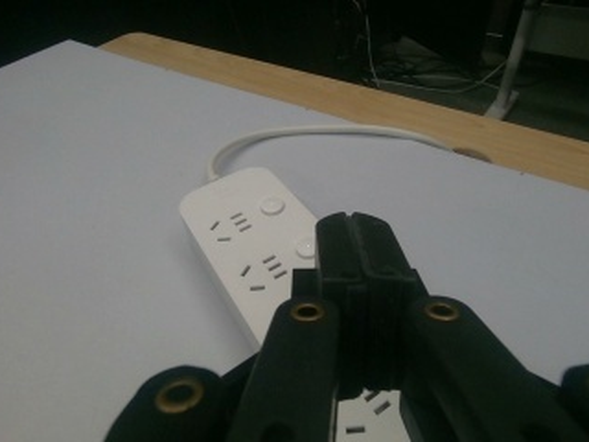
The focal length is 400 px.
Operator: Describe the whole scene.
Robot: A white power strip lies on a pale sheet covering a wooden table, with its cord curving away towards the table's far edge. A black gripper with brass-coloured rings at its joints reaches in from the bottom and hides part of the strip. The background is dark, with some loose cables and a pale leg-like support on the floor.
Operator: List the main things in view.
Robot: Power strip with cord, black gripper, white sheet, wooden table, background cables
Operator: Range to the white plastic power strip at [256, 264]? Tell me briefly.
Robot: The white plastic power strip at [256, 264] lies at roughly 222 millimeters from the camera.
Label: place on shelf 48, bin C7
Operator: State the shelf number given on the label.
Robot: The label gives shelf 48.
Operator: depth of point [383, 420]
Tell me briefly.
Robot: Relative to the camera, point [383, 420] sits at a depth of 160 millimeters.
